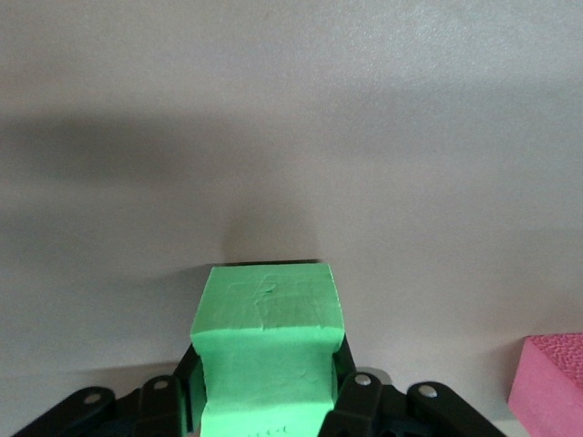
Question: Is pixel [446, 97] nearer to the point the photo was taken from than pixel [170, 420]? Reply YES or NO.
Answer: NO

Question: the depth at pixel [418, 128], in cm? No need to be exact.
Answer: About 17cm.

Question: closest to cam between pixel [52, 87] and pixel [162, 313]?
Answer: The closer one is pixel [52, 87].

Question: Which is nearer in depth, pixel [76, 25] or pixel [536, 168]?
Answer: That's pixel [76, 25].

